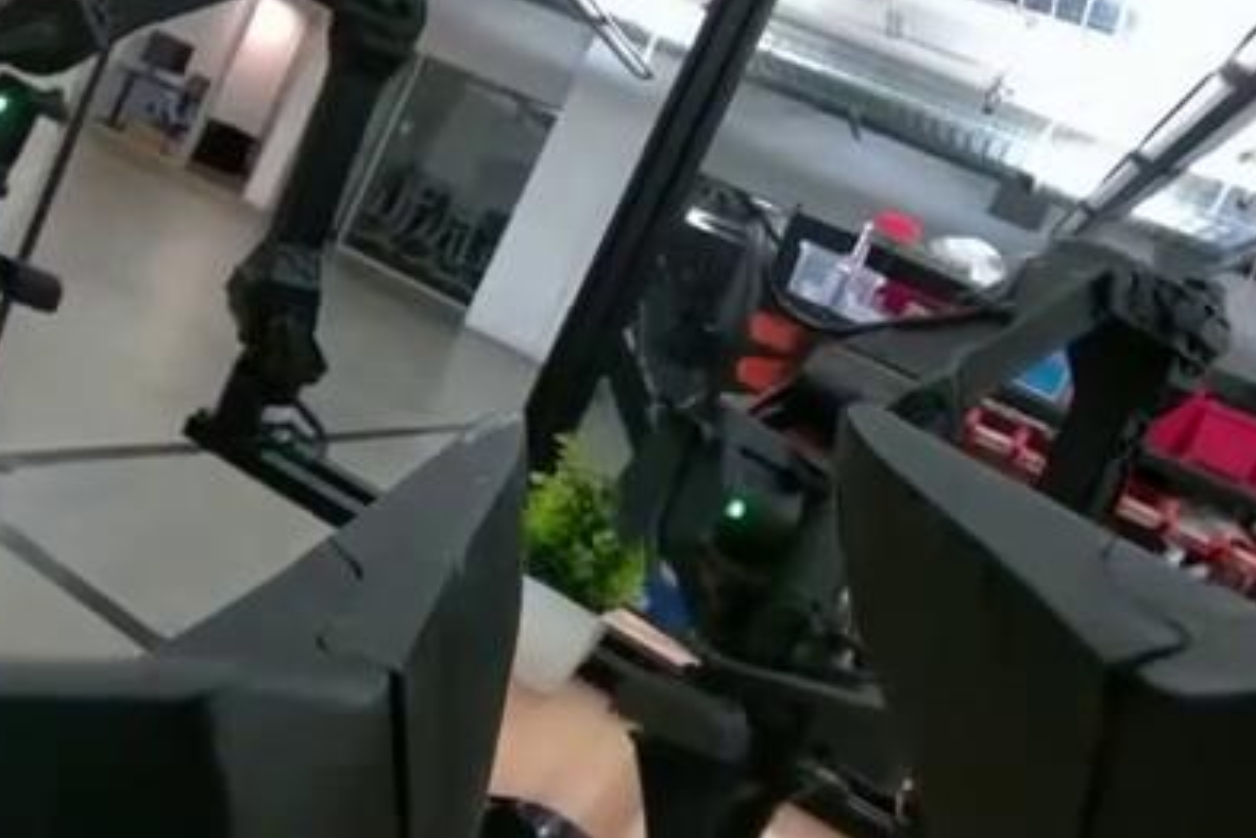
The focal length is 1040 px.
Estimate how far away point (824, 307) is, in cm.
271.6
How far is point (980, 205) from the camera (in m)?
4.457
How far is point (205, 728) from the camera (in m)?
0.036
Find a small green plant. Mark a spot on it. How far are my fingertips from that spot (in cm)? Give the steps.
Where the fingertips would meet: pixel (671, 450), depth: about 10.9 cm
Small green plant: pixel (584, 559), depth: about 66.5 cm
Ahead = object depth - fingertip depth = 66.5 - 10.9 = 55.6 cm
Right of the fingertips: about -0.2 cm
Down from the fingertips: about 16.5 cm
Straight-line distance = sqrt(ahead^2 + right^2 + down^2) = sqrt(55.6^2 + (-0.2)^2 + 16.5^2) = 58.0 cm
